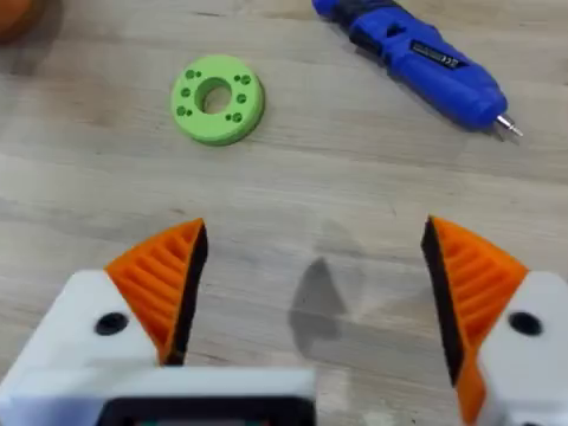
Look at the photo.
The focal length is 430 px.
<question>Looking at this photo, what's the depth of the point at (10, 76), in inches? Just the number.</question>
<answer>19.5</answer>
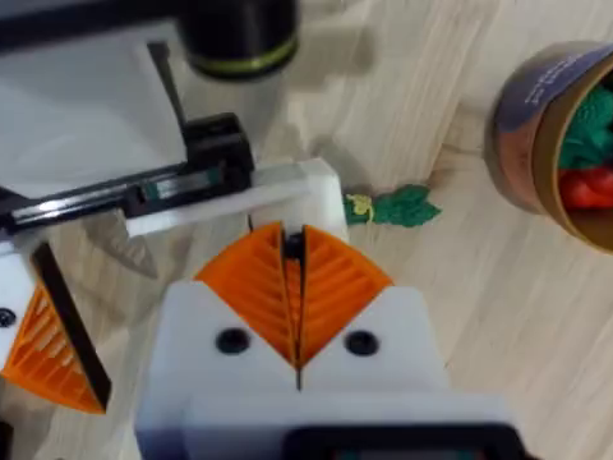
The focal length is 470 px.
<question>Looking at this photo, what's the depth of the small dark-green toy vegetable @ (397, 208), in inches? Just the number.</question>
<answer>14.7</answer>
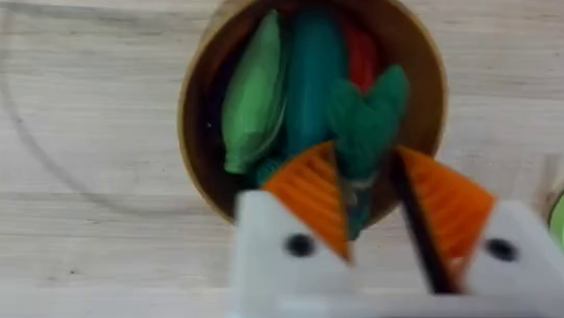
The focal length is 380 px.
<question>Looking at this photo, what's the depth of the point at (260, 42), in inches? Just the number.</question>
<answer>8.7</answer>
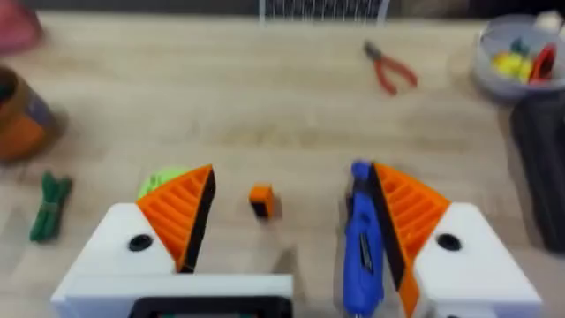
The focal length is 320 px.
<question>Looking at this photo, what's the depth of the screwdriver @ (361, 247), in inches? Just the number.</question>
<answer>15.1</answer>
